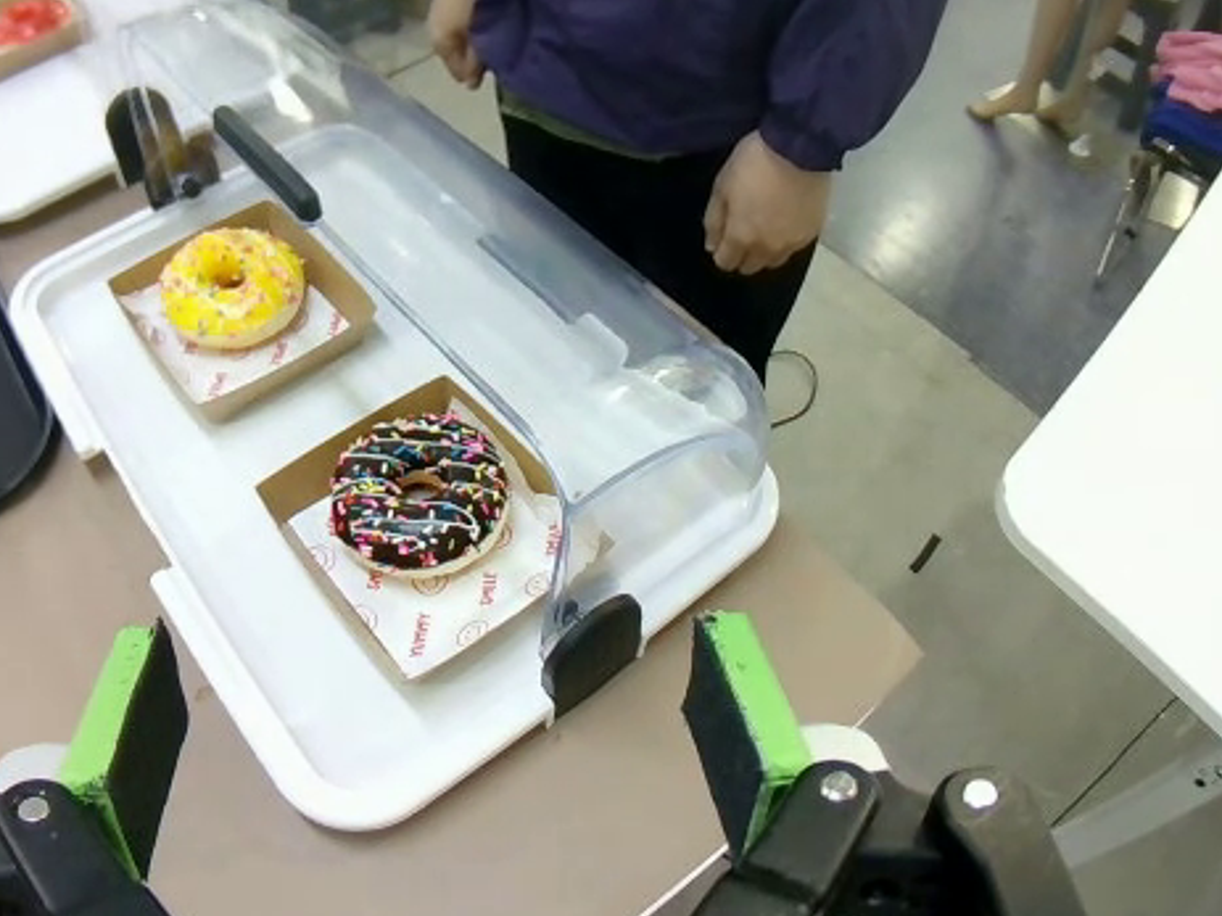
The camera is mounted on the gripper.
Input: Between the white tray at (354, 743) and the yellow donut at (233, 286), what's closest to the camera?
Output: The white tray.
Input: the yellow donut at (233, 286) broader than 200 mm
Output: Nope
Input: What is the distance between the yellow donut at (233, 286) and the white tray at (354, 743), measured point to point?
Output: That's roughly 31.1 cm.
